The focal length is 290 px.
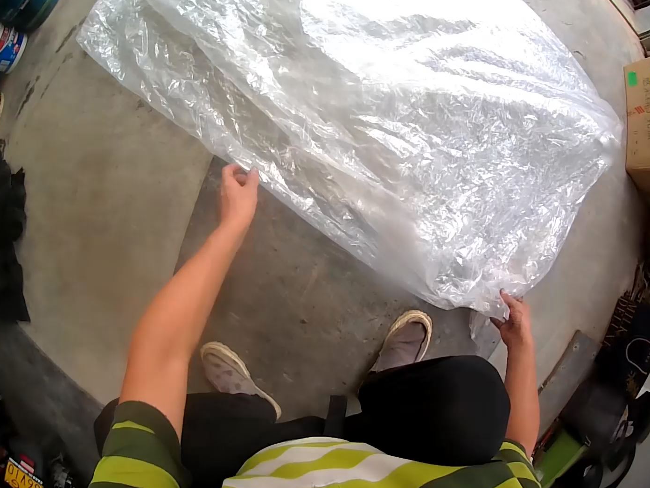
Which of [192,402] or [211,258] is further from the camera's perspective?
[192,402]

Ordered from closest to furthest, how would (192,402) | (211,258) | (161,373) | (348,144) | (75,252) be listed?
(161,373)
(211,258)
(192,402)
(348,144)
(75,252)

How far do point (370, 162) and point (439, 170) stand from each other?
0.154m

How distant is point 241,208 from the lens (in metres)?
0.458

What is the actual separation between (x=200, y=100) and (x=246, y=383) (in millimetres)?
673

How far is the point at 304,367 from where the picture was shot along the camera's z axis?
65.3 centimetres

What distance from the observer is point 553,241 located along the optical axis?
536 millimetres

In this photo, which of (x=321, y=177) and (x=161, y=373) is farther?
(x=321, y=177)

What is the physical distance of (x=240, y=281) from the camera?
2.034ft

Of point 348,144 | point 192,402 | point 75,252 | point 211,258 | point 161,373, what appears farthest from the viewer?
point 75,252

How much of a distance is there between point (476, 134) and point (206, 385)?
3.038ft

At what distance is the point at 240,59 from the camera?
1.671 ft

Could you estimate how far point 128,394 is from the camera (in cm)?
22.7

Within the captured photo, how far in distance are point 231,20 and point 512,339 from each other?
93.2 centimetres

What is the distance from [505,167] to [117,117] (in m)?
1.008

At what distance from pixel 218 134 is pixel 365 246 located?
1.293 feet

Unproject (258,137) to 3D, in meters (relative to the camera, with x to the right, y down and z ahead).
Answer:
(-0.139, -0.225, 0.566)

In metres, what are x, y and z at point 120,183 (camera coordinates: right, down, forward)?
(-0.529, -0.157, 0.590)

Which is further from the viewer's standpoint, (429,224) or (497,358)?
(497,358)

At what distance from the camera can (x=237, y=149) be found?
1.830 feet

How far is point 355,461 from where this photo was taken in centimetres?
25.6

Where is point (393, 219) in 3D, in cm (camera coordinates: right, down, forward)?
(14.2, -5.1, 58.3)

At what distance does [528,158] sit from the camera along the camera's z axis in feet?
1.844
